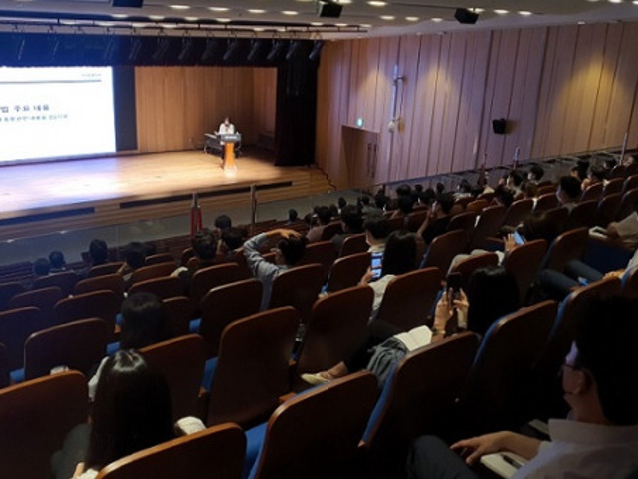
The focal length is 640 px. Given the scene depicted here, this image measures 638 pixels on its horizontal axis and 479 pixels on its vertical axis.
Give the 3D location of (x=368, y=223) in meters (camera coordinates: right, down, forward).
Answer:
(0.34, -0.11, 4.48)

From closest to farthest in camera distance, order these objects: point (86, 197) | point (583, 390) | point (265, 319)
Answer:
point (583, 390) < point (265, 319) < point (86, 197)

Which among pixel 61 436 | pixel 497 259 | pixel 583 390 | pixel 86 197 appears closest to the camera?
pixel 583 390

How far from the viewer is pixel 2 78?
14.0 m

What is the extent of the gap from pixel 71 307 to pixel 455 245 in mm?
2892

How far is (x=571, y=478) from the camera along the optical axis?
5.11 feet

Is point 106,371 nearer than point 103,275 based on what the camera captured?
Yes

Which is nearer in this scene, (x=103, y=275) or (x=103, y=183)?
(x=103, y=275)

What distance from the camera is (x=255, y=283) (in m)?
3.93

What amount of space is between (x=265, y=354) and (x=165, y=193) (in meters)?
10.6

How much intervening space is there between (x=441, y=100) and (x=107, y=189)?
7.19 meters

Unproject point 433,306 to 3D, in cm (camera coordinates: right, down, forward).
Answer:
(77, 45, 429)

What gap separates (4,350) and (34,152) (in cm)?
1332

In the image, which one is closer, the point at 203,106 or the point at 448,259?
the point at 448,259

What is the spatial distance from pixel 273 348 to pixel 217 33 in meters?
11.6

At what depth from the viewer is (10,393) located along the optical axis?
2.34 meters

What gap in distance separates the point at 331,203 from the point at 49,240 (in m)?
4.35

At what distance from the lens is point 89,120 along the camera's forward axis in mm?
16015

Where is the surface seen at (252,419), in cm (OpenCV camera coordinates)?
(-34, 92, 328)

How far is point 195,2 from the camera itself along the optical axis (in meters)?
8.16

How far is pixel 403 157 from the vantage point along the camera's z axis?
586 inches

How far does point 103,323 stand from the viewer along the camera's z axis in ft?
10.7

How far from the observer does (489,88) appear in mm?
12627
